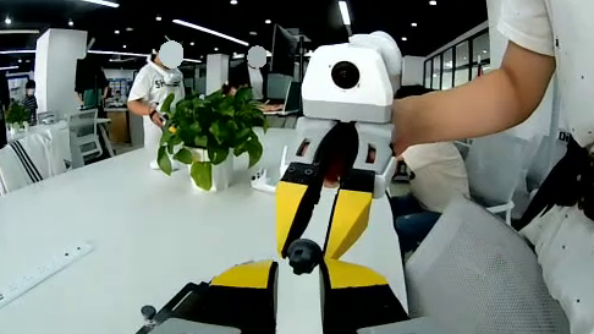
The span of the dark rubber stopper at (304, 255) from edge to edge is 0.017 m.
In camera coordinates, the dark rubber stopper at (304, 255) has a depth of 0.119 m.
